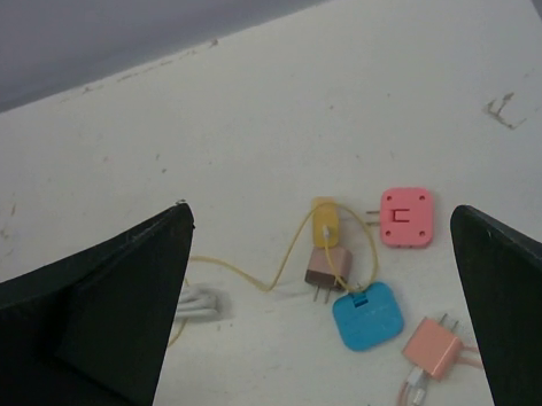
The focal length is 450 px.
[request] Test item: indicate whether the pink plug at (409, 217) is located left or right of the gripper.
[reply] right
[request] Work out how far the gripper fingertips are from the blue plug at (368, 317). Measure in mm. A rough figure will do.
[reply] 340
[request] Still short of the pink plug at (409, 217) after the jaws advance 400 mm straight ahead? Yes or no?
[reply] no
[request] side-to-side offset of the salmon plug at (435, 346) from fingertips
Measure in mm. A rough figure will do. Use signs: + is right.
[reply] 104
